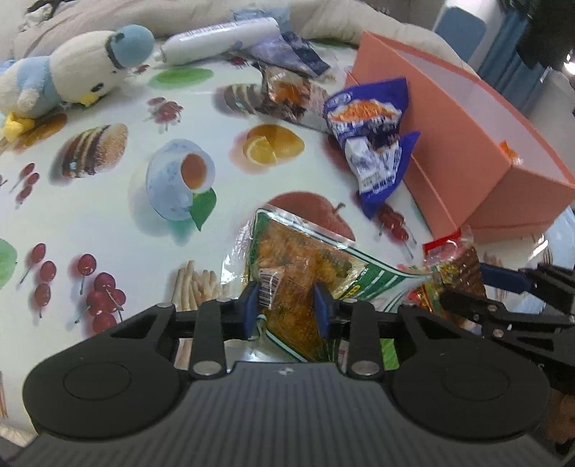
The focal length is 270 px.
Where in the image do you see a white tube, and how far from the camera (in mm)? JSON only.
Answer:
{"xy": [219, 39], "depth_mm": 373}

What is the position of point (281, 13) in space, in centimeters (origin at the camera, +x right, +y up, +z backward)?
(-1.1, 46.0, -44.9)

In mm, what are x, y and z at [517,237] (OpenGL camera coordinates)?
(337, -17, -285)

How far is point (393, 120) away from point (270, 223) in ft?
0.659

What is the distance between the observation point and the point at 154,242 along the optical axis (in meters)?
0.192

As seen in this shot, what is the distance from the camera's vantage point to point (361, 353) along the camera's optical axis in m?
0.066

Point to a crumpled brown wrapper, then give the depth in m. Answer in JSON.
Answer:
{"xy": [287, 93], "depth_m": 0.302}

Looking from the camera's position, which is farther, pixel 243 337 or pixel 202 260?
pixel 202 260

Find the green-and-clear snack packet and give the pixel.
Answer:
(301,259)

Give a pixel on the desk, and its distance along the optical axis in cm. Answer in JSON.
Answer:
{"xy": [119, 222], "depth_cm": 19.6}

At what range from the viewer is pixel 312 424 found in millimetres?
43

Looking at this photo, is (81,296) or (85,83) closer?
(81,296)

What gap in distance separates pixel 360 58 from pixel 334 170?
24.3 cm

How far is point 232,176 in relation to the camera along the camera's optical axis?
0.252 metres

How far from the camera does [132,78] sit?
343 mm

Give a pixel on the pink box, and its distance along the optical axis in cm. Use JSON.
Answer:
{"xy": [477, 151], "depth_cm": 18.9}

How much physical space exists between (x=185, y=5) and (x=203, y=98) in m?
0.357

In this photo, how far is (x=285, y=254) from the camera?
0.536 feet

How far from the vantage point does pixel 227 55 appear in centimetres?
43.1

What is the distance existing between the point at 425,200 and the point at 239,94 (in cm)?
28.2

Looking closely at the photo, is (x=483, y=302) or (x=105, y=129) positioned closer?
(x=483, y=302)

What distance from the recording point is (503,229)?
0.245m

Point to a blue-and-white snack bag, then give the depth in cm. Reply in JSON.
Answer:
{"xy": [373, 136], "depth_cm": 27.5}
